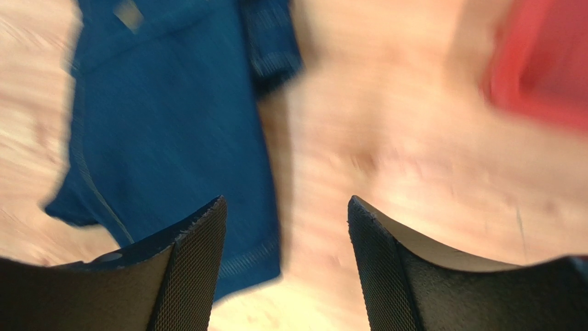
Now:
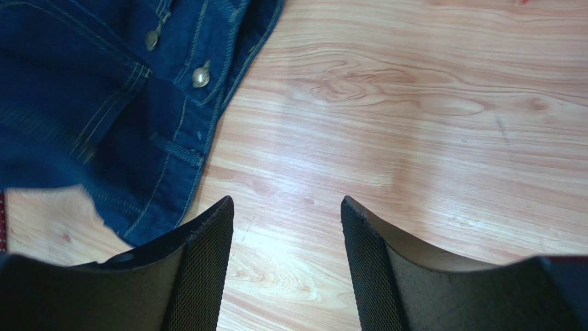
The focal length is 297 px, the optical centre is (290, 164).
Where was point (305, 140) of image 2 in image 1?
[338, 201]
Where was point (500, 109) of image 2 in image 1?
[523, 201]
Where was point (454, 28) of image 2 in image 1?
[494, 125]
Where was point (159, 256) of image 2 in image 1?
on the gripper
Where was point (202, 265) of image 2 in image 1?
on the gripper
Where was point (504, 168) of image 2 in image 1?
[519, 250]
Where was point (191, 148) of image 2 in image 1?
hidden
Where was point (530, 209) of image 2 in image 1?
hidden
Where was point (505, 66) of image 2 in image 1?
[533, 166]
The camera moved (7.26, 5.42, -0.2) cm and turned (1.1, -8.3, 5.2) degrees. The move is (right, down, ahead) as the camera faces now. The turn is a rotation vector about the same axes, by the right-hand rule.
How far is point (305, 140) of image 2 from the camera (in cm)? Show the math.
In image 1: (338, 201)
Lens distortion: small
Without the rotation = (338, 201) rotated by (-1.1, 8.3, -5.2) degrees = (387, 202)
Parallax in x = 387 - 305 = 82 px
Pixels from centre = 387 - 290 = 97 px
Depth = (focal length * move right - pixels from centre * move ahead) / parallax = (297 * 7.26 - 97 * (-0.2)) / 82 = (2156.22 - (-19.4)) / 82 = 2175.62 / 82 = 26.5 cm
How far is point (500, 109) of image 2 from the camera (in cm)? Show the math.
In image 1: (523, 201)
Lens distortion: small
Without the rotation = (523, 201) rotated by (-1.1, 8.3, -5.2) degrees = (606, 186)
Parallax in x = 606 - 500 = 106 px
Pixels from centre = 606 - 290 = 316 px
Depth = (focal length * move right - pixels from centre * move ahead) / parallax = (297 * 7.26 - 316 * (-0.2)) / 106 = (2156.22 - (-63.2)) / 106 = 2219.42 / 106 = 20.9 cm
